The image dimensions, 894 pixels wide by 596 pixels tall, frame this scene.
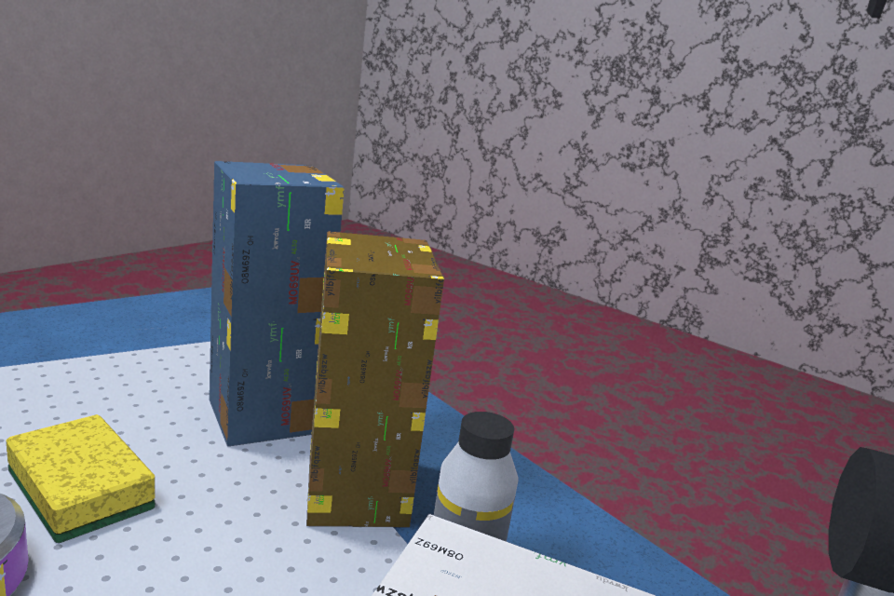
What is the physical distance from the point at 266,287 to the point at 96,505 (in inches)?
6.71

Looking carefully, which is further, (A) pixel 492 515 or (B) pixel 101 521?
(B) pixel 101 521

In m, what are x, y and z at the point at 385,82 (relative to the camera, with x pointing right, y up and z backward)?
(-0.374, 1.302, -4.264)

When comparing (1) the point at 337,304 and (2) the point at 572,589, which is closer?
(2) the point at 572,589

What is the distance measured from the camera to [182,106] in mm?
3462

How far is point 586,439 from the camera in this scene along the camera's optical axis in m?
2.347

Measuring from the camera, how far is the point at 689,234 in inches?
132.24

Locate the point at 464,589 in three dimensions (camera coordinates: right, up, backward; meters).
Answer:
(0.008, -0.136, -0.328)

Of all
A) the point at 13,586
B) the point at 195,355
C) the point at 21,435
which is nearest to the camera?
the point at 13,586

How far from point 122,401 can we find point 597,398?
2262 mm

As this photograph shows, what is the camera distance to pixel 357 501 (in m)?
0.450

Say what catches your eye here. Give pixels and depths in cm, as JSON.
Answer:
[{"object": "box", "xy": [372, 379], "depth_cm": 42.1}]

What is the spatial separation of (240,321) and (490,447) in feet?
0.685

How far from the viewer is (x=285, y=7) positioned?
3767mm

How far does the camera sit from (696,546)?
6.187 feet

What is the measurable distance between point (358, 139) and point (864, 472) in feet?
14.438

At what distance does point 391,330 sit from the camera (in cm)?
41.1

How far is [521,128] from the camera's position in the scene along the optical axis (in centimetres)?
377.7
